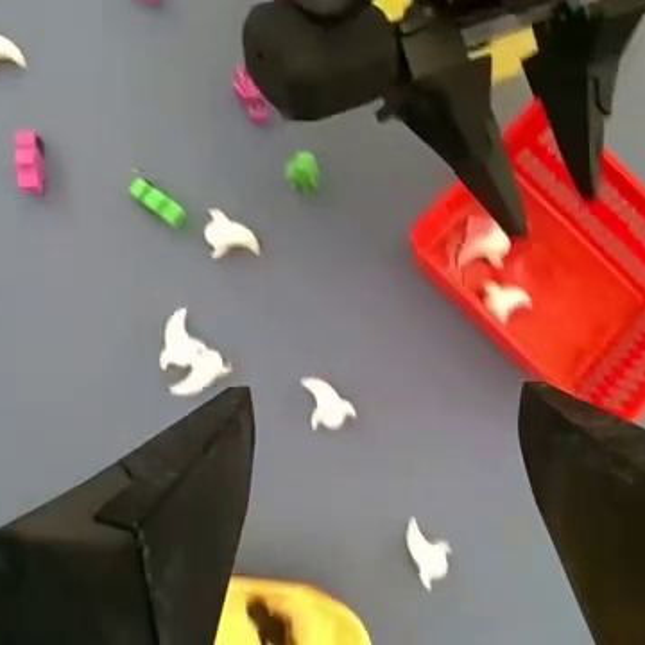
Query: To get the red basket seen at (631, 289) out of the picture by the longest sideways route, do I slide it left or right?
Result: Left.
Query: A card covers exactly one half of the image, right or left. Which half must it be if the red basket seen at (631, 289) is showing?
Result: Left.
